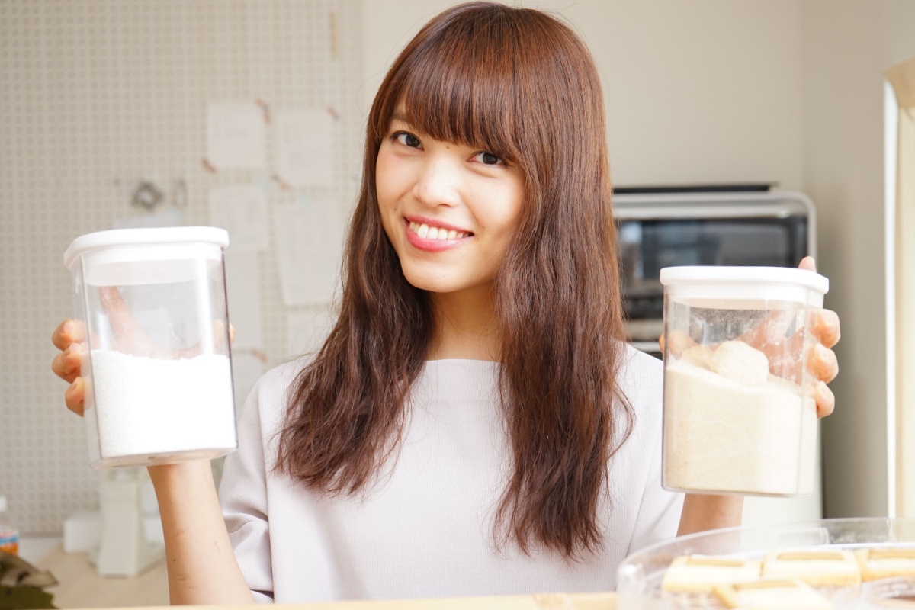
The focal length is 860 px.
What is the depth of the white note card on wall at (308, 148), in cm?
271.9
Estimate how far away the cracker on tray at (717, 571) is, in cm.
47.3
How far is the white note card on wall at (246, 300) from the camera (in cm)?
272.1
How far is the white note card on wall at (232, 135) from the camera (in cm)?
271.3
